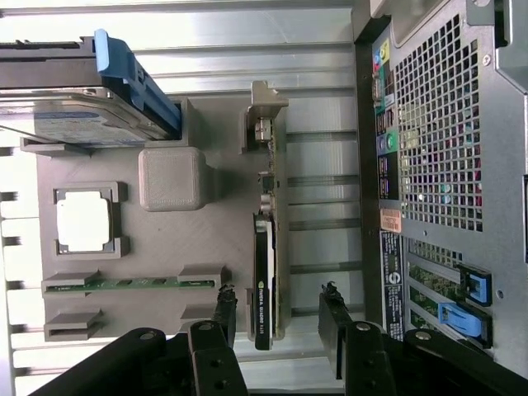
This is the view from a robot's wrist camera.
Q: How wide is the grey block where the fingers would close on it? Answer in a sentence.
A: In reality, the grey block is 1.1 inches wide.
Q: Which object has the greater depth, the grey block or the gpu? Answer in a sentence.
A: When the grey block and the gpu are compared by camera distance, the farther is the gpu.
